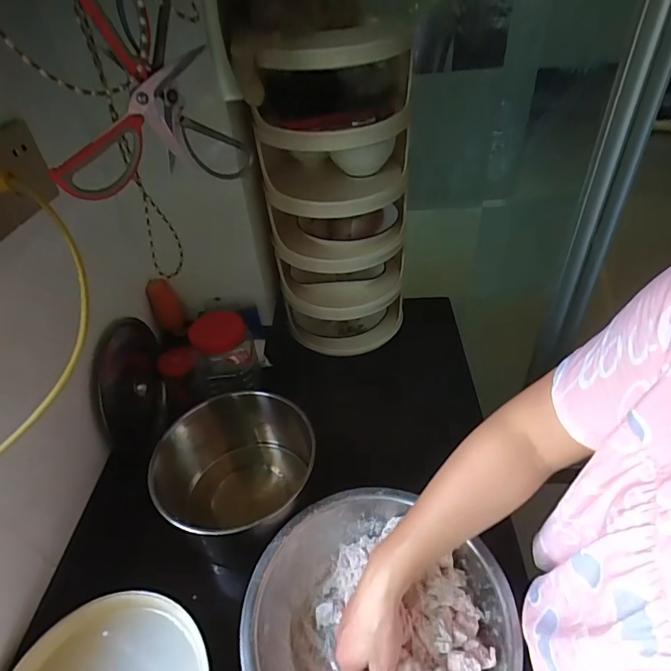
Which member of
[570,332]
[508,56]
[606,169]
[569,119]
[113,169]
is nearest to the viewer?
[113,169]

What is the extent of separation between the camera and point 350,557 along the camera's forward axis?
579 millimetres

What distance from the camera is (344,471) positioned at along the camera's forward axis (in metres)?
0.962

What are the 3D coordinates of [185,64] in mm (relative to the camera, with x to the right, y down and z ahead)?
(-168, -304, 508)

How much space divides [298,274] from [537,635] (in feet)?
2.031

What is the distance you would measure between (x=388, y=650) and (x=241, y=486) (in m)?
0.322

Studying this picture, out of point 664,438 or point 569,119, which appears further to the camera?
point 569,119

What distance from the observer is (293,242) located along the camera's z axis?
77.1 centimetres

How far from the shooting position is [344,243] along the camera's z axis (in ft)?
2.446

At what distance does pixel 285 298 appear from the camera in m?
0.865

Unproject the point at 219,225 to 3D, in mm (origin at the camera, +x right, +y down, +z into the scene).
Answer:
(-172, -163, 671)

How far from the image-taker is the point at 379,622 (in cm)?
42.0

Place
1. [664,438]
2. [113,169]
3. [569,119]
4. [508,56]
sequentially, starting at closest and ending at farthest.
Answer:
[664,438] < [113,169] < [508,56] < [569,119]

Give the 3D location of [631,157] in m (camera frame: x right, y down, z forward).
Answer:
(0.578, -0.349, 0.885)

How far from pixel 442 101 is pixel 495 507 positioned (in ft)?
1.965

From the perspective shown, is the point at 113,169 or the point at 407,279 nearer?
the point at 113,169

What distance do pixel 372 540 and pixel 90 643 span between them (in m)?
0.324

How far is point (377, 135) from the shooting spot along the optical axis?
0.659 metres

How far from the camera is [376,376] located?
92.1 cm

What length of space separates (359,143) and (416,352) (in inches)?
17.15

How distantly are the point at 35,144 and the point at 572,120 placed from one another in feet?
3.411

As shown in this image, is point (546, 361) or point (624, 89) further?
point (546, 361)

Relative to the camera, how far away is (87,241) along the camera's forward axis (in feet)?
1.831
